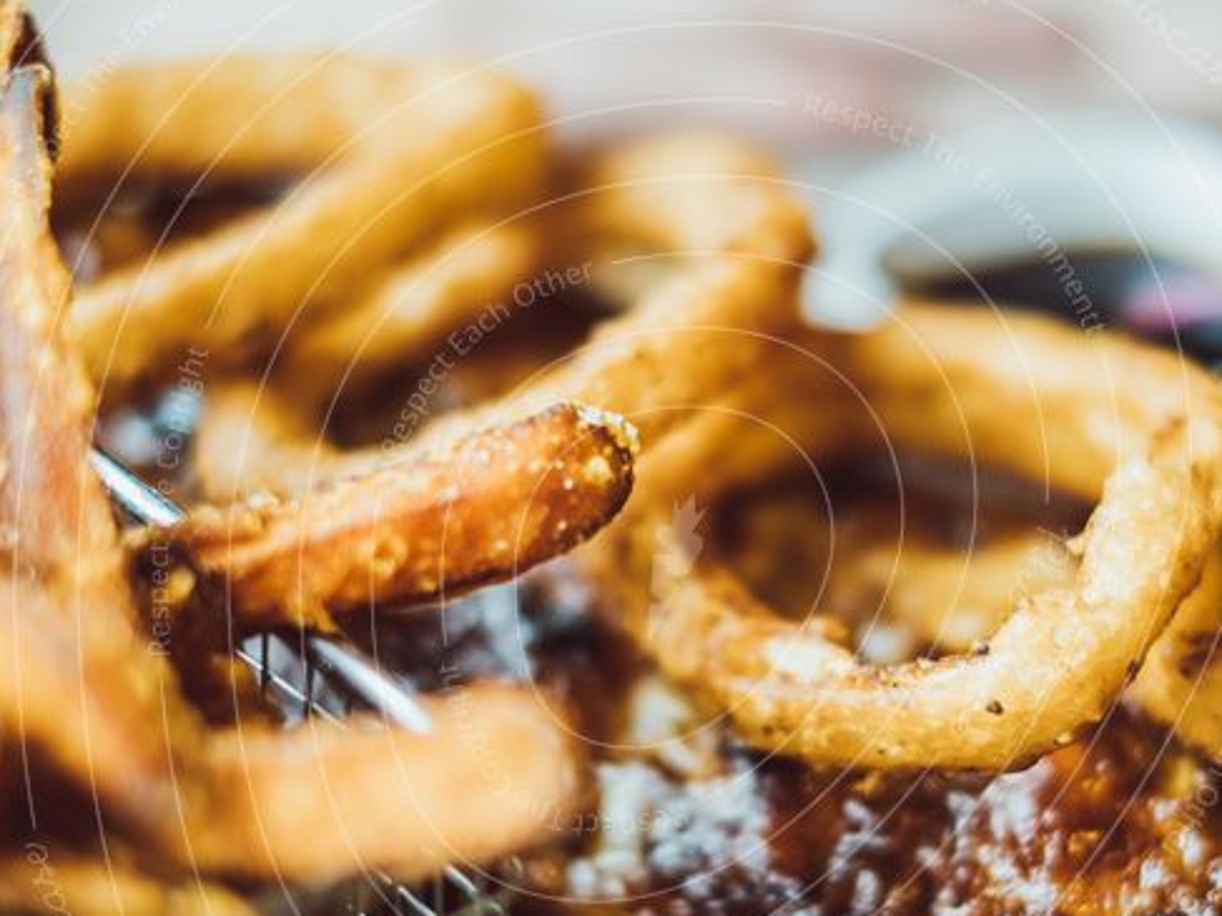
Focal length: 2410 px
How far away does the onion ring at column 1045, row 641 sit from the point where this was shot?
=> Roughly 29.3 centimeters.
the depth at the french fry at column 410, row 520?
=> 28.3 centimeters from the camera.
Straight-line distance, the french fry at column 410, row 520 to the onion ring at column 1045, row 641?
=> Approximately 7.8 centimeters.
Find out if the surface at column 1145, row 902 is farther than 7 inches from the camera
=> Yes
